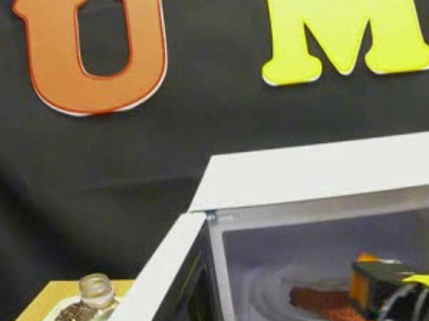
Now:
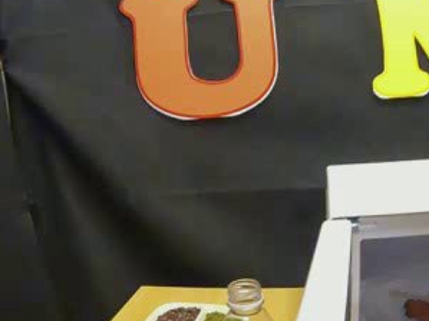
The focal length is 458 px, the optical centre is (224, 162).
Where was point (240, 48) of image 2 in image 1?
[130, 42]
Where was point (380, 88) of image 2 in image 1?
[270, 75]
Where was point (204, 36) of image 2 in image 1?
[95, 32]
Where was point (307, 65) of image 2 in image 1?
[198, 56]
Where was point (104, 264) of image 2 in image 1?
[14, 262]
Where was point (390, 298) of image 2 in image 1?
[280, 287]
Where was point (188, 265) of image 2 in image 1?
[92, 260]
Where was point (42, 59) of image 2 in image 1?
out of view
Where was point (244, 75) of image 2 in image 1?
[135, 69]
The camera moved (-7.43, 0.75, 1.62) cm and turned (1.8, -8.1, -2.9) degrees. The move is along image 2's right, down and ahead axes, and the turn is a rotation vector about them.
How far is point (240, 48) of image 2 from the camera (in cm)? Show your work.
In image 1: (130, 42)
Lens distortion: too large to triangulate
Estimated depth ~ 78.4 cm
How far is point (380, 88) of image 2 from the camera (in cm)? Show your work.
In image 1: (270, 75)
Lens distortion: too large to triangulate
Estimated depth ~ 76.5 cm
